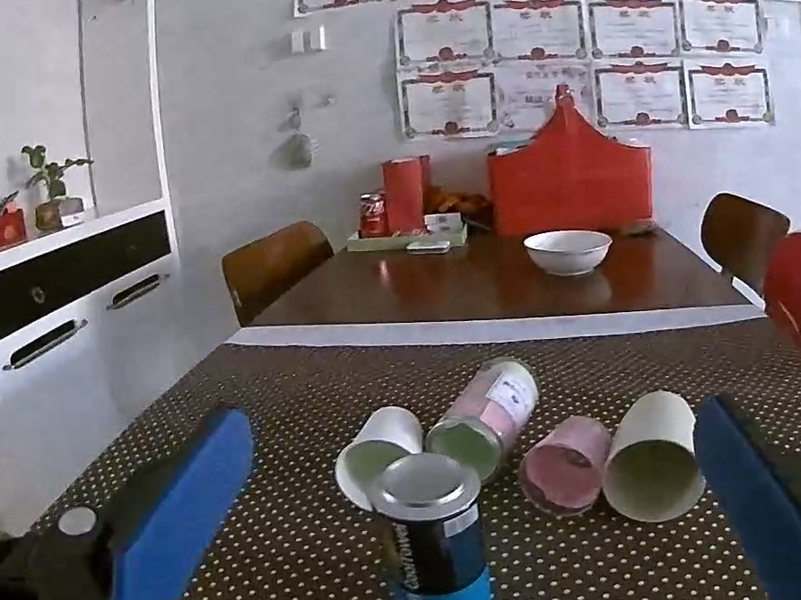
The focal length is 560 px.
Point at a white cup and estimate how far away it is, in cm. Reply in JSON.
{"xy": [391, 431], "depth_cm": 43.9}
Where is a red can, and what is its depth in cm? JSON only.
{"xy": [371, 205], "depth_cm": 143.8}
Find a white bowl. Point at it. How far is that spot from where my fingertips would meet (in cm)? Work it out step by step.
Where the fingertips would meet: pixel (477, 400), depth ≈ 12.9 cm
White bowl: pixel (556, 257), depth ≈ 101.8 cm
Ahead = object depth - fingertip depth = 101.8 - 12.9 = 88.9 cm
Right of the fingertips ≈ 15.3 cm
Down from the fingertips ≈ -1.7 cm
Straight-line distance = sqrt(ahead^2 + right^2 + down^2) = sqrt(88.9^2 + 15.3^2 + (-1.7)^2) = 90.2 cm
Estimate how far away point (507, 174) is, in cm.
137.6
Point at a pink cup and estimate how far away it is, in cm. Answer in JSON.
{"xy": [561, 476], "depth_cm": 42.2}
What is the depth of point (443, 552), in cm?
27.5
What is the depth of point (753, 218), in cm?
114.1
